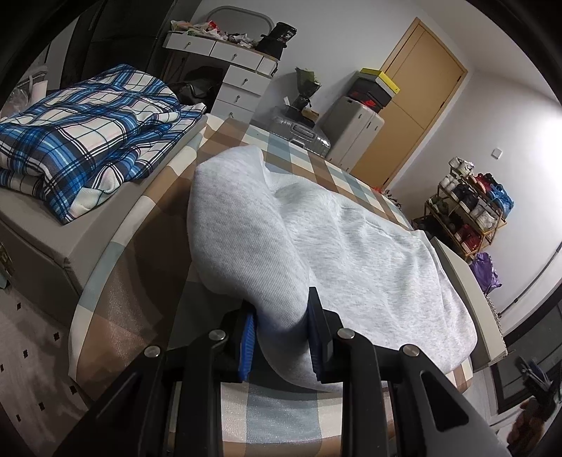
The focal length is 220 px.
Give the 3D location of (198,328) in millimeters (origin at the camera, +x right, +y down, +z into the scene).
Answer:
(-62, 62, 146)

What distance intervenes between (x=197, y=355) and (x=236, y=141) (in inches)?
17.57

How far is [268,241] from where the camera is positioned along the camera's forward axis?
119mm

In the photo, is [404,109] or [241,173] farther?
[404,109]

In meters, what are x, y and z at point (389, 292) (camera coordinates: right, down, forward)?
(0.134, 0.060, 0.247)

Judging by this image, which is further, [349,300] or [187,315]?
[349,300]

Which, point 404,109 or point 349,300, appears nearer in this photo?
point 349,300

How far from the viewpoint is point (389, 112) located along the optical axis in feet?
5.649

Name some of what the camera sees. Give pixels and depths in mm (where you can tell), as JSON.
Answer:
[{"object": "light grey sweatshirt", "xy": [337, 239], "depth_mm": 258}, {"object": "folded blue plaid garment", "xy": [91, 134]}, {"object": "wooden door", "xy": [415, 95], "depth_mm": 1553}, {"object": "shoe rack", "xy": [466, 211], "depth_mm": 1123}]

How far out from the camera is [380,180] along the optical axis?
2.275 metres

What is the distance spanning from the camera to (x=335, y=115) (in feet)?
5.387

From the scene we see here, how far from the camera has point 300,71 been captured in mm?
1350

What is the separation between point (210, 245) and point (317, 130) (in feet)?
5.362

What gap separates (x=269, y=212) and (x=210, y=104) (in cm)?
175.0

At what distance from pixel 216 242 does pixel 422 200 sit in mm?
2318

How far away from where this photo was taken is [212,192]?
0.127 meters

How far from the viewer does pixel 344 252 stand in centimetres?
25.2

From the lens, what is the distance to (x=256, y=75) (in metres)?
1.195
